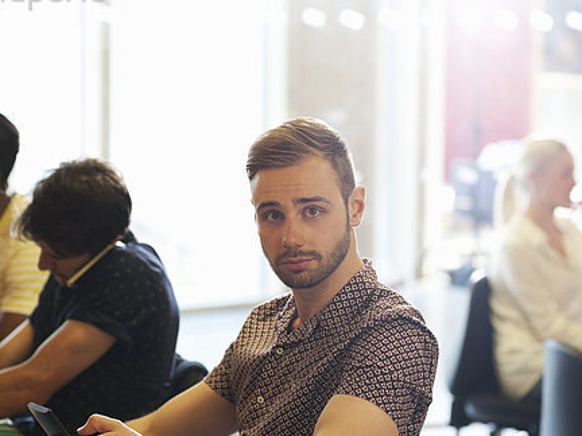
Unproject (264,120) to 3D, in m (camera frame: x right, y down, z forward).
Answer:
(-0.13, -0.47, 4.69)

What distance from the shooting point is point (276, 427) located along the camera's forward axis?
5.16 ft

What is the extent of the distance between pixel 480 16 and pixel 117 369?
266 inches

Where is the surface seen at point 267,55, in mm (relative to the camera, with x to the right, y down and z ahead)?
(-113, -778, 4696)

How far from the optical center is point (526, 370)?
3308 millimetres

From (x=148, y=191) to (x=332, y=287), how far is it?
2833 millimetres

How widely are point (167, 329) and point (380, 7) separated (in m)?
3.48

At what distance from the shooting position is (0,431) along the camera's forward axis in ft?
6.76

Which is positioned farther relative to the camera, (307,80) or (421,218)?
(421,218)

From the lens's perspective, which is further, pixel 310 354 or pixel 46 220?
pixel 46 220

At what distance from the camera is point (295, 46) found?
4.83 m

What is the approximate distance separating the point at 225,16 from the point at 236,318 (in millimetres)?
1393

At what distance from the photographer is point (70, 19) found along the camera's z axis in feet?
12.8

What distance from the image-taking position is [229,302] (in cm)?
460

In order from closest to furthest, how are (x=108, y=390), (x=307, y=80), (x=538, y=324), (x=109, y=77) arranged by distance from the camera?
(x=108, y=390)
(x=538, y=324)
(x=109, y=77)
(x=307, y=80)

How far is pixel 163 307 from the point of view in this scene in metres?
2.08

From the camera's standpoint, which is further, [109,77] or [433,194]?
[433,194]

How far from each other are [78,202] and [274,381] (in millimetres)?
710

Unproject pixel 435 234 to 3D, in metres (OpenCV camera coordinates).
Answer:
(1.04, 0.12, 7.02)

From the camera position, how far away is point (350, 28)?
509 centimetres

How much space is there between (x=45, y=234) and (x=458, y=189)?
601 centimetres

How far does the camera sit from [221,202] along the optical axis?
4.62 m

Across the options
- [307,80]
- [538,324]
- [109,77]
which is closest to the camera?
[538,324]
